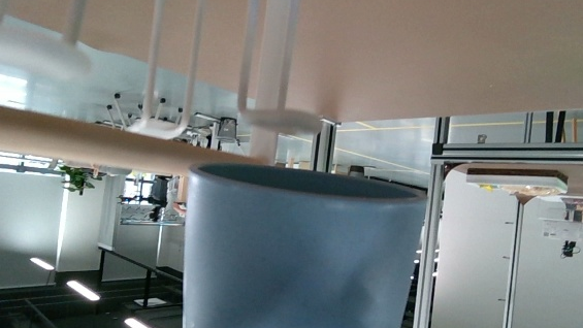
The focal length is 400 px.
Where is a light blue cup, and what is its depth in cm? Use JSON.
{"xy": [298, 255], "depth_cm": 9.3}
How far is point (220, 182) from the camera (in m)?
0.096
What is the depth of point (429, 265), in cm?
135.0
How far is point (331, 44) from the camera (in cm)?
44.8
